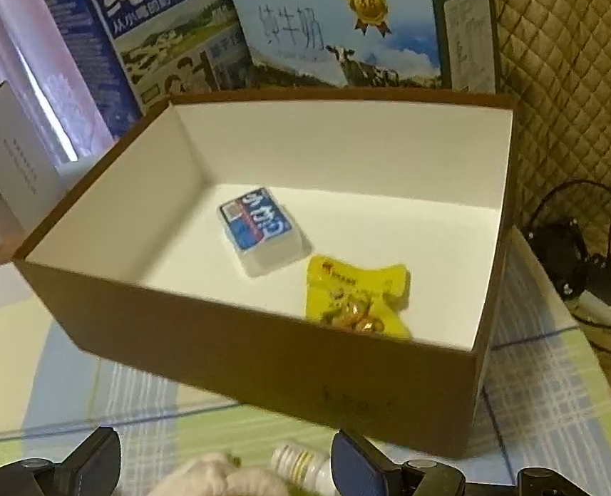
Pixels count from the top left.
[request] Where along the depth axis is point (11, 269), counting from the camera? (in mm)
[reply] 563 mm
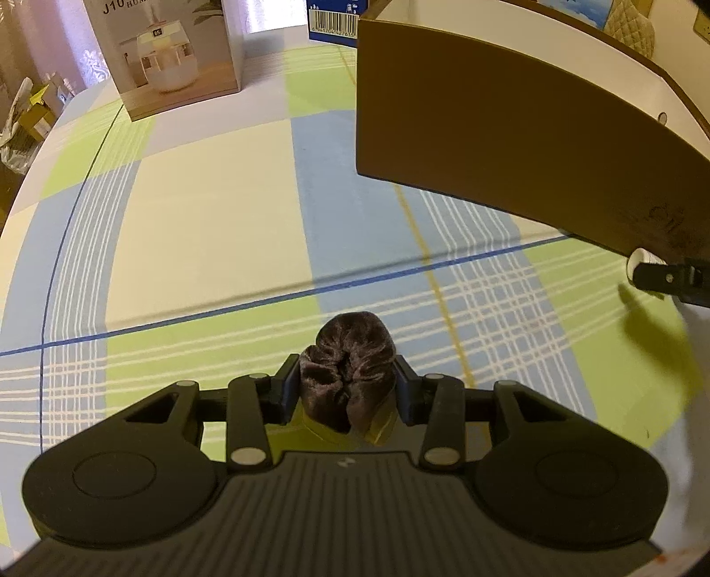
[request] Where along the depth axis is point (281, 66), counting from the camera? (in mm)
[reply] 326 mm
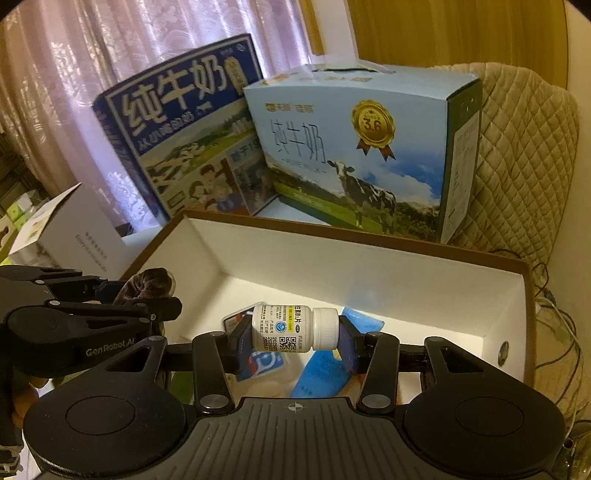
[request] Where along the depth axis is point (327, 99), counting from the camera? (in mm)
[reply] 242 mm
